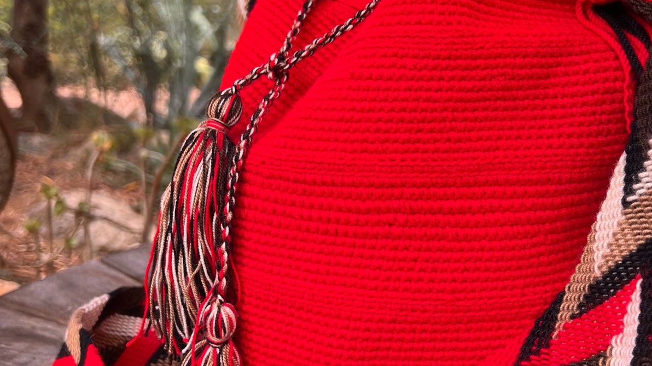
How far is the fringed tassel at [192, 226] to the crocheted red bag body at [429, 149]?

Approximately 10.8cm.

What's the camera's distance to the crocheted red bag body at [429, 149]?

Roughly 33.9cm.

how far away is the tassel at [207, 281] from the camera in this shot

35.4cm from the camera.

